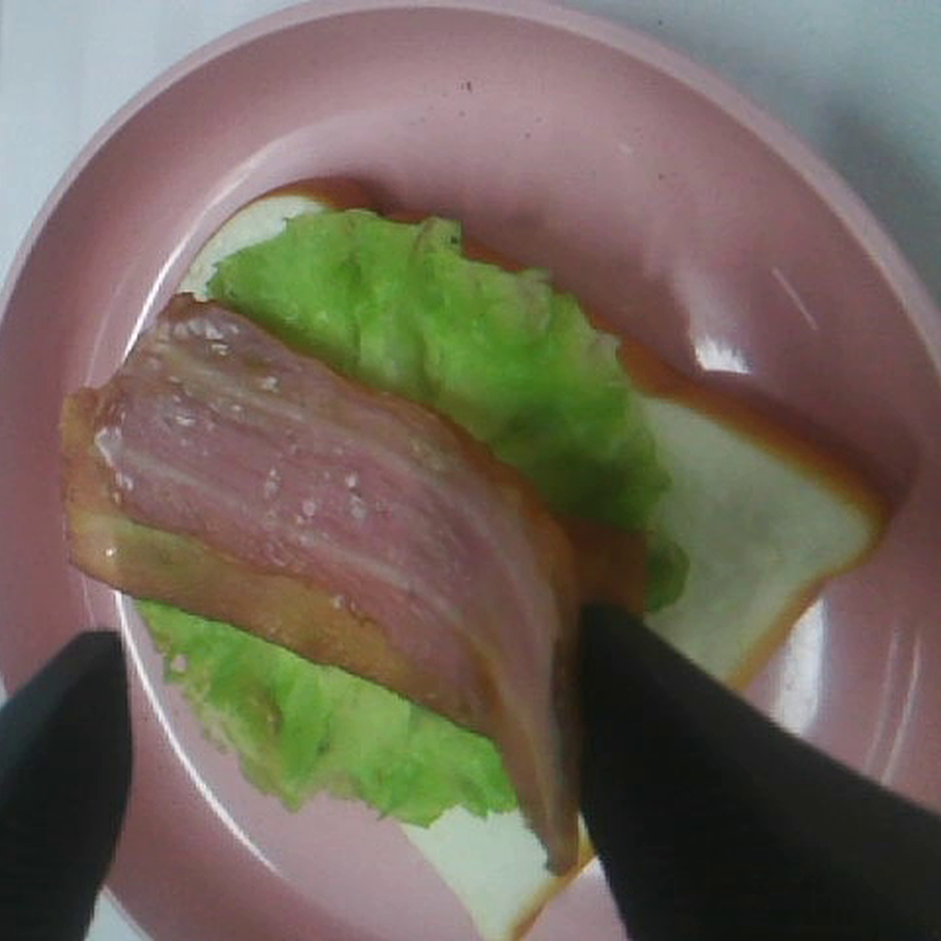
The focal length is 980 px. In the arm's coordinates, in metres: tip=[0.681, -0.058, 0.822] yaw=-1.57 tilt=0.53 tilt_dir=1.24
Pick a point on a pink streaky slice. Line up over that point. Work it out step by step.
Pink streaky slice: pixel (332, 520)
Where the gripper would land: (527, 519)
Offset right in the image ≈ -0.027 m
Offset up in the image ≈ 0.004 m
Image right, in the arm's axes = (cos(yaw), sin(yaw)) = (cos(-1.57), sin(-1.57)) = (0.001, -1.000)
Image up, in the arm's axes = (-sin(yaw), cos(yaw)) = (1.000, 0.001)
Move = offset right · image right + offset up · image up = -0.027 · (0.001, -1.000) + 0.004 · (1.000, 0.001) = (0.004, 0.027) m
Target = tip + move = (0.681, -0.058) + (0.004, 0.027) = (0.685, -0.031) m
Distance to move = √(0.004² + 0.027²) = 0.027 m
Lined up to begin with (within 0.02 m)? 0.027 ≥ 0.02, so no
